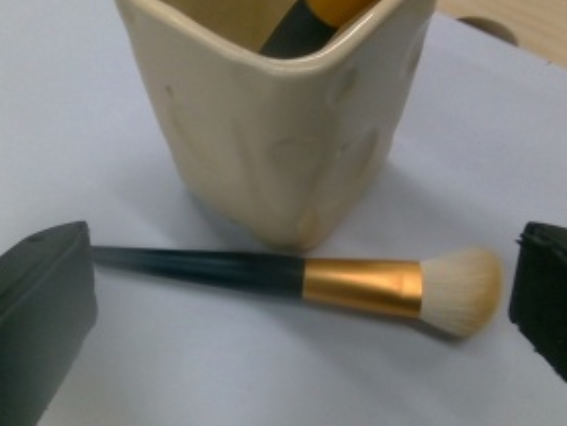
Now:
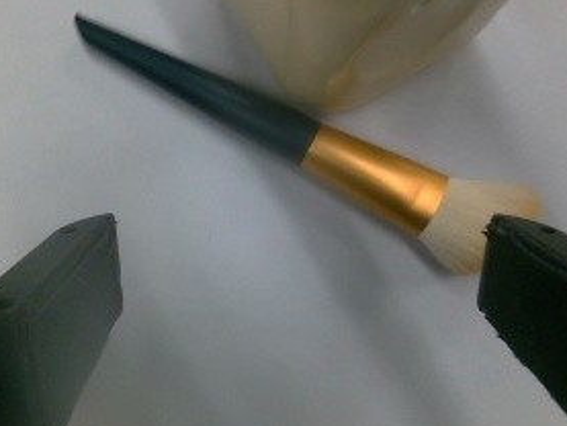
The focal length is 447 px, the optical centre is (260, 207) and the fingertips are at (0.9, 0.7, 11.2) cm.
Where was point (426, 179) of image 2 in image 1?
[403, 269]
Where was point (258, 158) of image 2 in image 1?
[263, 305]
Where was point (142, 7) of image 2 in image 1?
[133, 223]
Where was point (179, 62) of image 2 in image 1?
[176, 252]
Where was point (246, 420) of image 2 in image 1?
out of view
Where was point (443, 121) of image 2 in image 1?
[394, 224]
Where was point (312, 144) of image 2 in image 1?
[304, 276]
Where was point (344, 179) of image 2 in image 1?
[339, 293]
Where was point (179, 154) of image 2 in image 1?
[197, 326]
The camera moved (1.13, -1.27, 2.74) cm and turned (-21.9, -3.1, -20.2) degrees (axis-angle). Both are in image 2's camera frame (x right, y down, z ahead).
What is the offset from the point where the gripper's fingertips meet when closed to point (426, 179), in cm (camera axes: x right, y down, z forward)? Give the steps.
Match in image 1: (403, 269)
Lens distortion: small
With the camera's turn undone = (403, 269) rotated by (21.9, 3.1, 20.2) degrees = (429, 150)
Disparity in y = 150 - 179 = -29 px
Pixels from centre = 150 - 207 = -57 px
Depth = (focal length * move down - pixels from centre * move ahead) / disparity = (447 * (-1.27) - (-57) * 2.74) / (-29) = (-567.69 - (-156.18)) / (-29) = -411.51 / (-29) = 14.2 cm
Right of the camera = (x - centre x) * depth / focal length = (426 - 260) * 14.2 / 447 = 5.3 cm
Down from the camera = (y - centre y) * depth / focal length = (179 - 207) * 14.2 / 447 = -0.9 cm
Offset = (right, down, depth) - fingertips = (5.3, -0.9, 14.2) - (0.9, 0.7, 11.2) = (4.4, -1.6, 3.0) cm
Would closing now pinch that exact spot? no
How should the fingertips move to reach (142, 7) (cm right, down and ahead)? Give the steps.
Match in image 1: (133, 223)
Lens distortion: small
With the camera's turn undone = (133, 223) rotated by (21.9, 3.1, 20.2) degrees = (183, 5)
Disparity in x = 183 - 142 = 41 px
Pixels from centre = 183 - 260 = -77 px
Depth = (focal length * move right - pixels from centre * move ahead) / disparity = (447 * 1.13 - (-77) * 2.74) / 41 = (505.11 - (-210.98)) / 41 = 716.09 / 41 = 17.5 cm
Right of the camera = (x - centre x) * depth / focal length = (142 - 260) * 17.5 / 447 = -4.6 cm
Down from the camera = (y - centre y) * depth / focal length = (7 - 207) * 17.5 / 447 = -7.8 cm
Offset = (right, down, depth) - fingertips = (-4.6, -7.8, 17.5) - (0.9, 0.7, 11.2) = (-5.5, -8.5, 6.3) cm
Would closing now pinch that exact spot? no
